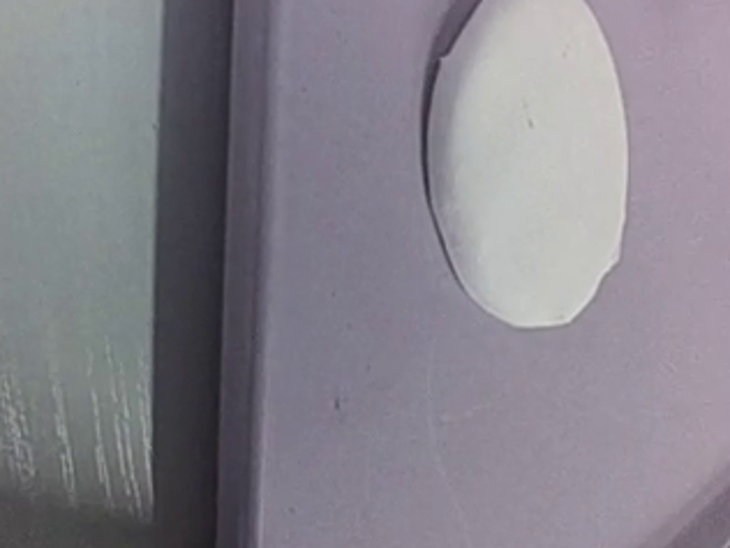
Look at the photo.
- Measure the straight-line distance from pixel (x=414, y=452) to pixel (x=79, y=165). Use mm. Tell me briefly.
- ~74 millimeters
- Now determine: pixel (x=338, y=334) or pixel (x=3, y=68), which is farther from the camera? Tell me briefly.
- Looks like pixel (x=338, y=334).
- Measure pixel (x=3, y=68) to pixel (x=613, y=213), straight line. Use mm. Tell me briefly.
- Looks like 131 millimeters.
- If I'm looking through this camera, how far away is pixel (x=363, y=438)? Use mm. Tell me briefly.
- It's about 116 millimeters away.
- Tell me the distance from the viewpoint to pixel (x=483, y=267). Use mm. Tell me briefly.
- Roughly 130 millimeters from the viewpoint.
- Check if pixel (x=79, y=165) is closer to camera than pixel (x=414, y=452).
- Yes
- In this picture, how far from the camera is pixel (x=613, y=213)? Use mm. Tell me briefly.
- It's 165 millimeters away.
